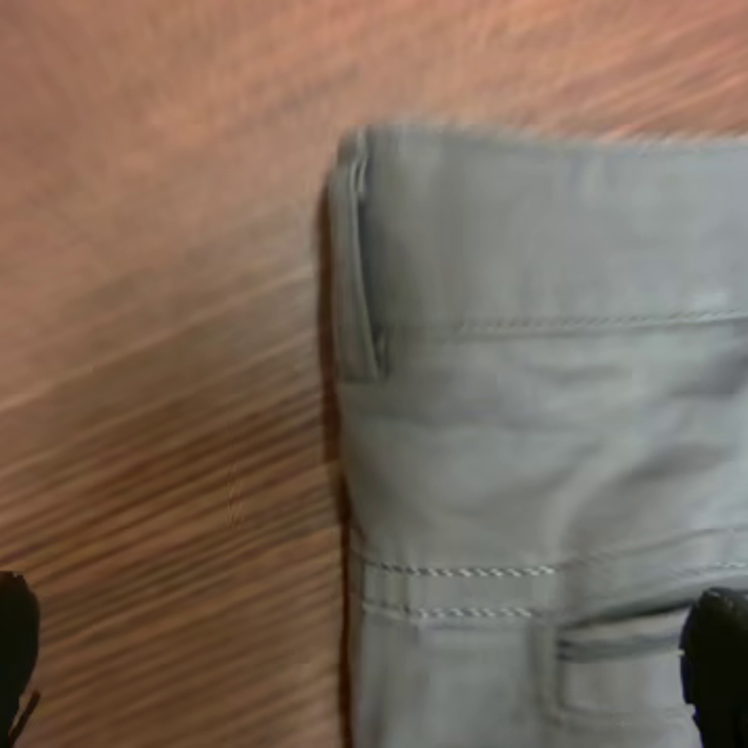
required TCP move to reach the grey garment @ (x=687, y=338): Right 7.6 cm, then up 0.9 cm, then forward 7.6 cm.
